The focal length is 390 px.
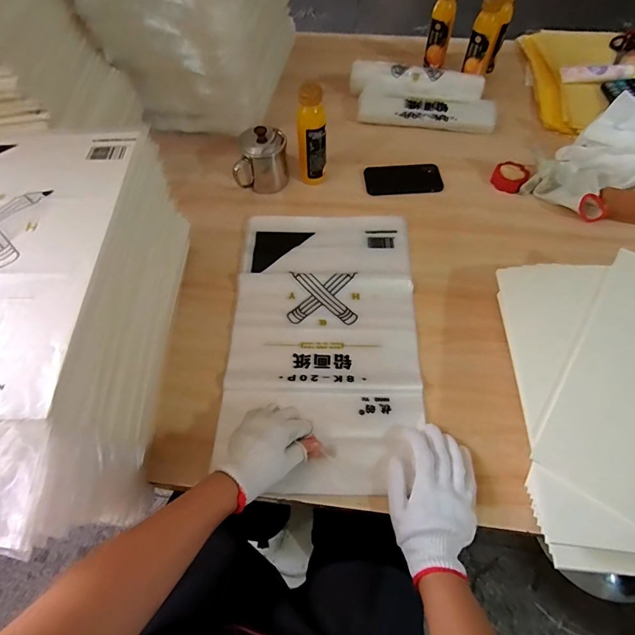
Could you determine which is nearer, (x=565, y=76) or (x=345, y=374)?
(x=345, y=374)

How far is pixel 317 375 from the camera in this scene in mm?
558

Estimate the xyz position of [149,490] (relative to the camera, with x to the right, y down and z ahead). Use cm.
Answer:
(-21.6, 22.3, 50.1)

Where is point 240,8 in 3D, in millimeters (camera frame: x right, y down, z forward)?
(-127, -512, 644)

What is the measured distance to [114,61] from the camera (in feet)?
2.355

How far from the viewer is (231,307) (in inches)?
24.53

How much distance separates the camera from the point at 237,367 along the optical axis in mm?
571

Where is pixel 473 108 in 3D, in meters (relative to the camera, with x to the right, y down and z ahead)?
(0.330, -0.444, 0.825)

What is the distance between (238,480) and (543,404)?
367 mm

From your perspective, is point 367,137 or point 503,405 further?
point 367,137

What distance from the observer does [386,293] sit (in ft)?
2.080

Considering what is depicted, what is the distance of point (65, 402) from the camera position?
332 mm

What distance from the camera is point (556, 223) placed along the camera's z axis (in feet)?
2.304

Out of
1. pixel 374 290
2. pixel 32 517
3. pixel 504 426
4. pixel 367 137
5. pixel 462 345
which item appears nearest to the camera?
pixel 32 517

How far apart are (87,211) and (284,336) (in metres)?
0.303

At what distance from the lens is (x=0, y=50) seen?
0.494m

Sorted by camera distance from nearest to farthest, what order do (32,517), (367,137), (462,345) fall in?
1. (32,517)
2. (462,345)
3. (367,137)

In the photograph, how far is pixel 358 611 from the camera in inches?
17.89

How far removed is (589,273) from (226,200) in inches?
24.65

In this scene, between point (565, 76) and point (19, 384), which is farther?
point (565, 76)

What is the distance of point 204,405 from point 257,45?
0.670 m

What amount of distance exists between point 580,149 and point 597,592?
4.352 feet

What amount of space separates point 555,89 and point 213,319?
918 millimetres
